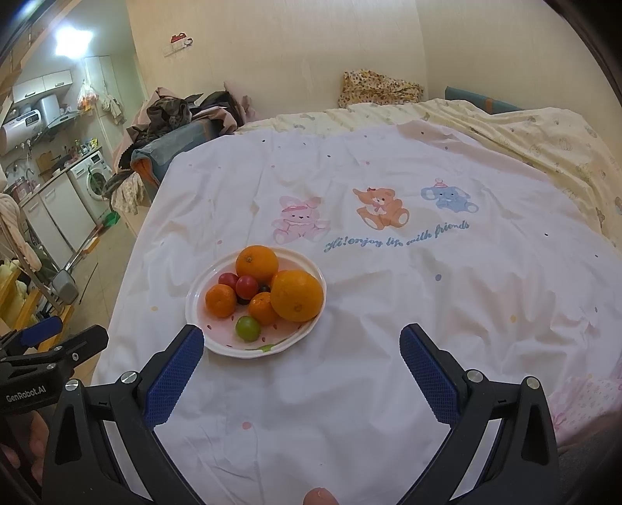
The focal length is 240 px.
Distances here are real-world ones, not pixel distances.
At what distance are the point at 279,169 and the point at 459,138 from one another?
61.3 centimetres

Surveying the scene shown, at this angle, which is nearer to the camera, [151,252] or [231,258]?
[231,258]

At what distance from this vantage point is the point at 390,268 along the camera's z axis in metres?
0.323

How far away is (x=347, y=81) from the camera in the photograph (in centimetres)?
125.9

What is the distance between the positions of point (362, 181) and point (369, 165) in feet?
0.309

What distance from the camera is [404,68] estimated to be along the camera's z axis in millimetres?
1210

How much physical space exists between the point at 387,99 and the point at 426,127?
93.0 cm

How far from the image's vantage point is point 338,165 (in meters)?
0.597

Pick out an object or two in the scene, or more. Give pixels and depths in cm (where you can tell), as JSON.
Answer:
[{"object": "sheet", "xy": [389, 272], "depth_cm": 31.5}, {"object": "yellow blanket", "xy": [544, 148]}, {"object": "white plate", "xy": [198, 299], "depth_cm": 32.5}]

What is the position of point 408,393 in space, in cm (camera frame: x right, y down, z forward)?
(10.6, 13.3, 19.3)

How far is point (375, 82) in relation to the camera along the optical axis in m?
1.240

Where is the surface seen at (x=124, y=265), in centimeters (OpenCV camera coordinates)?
(-123.1, 5.2, 133.8)

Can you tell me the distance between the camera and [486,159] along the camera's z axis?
1.694ft

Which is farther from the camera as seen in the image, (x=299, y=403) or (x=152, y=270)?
(x=152, y=270)

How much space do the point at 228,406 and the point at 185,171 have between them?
56.2cm

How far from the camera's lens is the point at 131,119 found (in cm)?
216.0

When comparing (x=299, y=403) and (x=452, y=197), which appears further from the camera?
(x=452, y=197)

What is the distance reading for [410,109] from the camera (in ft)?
3.233
